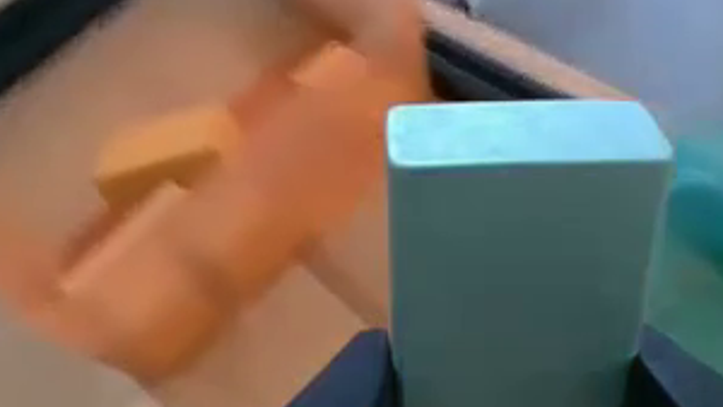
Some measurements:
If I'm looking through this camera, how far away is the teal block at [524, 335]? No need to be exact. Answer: 9 cm
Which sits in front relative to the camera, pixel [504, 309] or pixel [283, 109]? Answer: pixel [504, 309]
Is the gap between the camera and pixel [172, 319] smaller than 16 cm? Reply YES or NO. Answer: NO
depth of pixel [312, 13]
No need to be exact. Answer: 40 cm
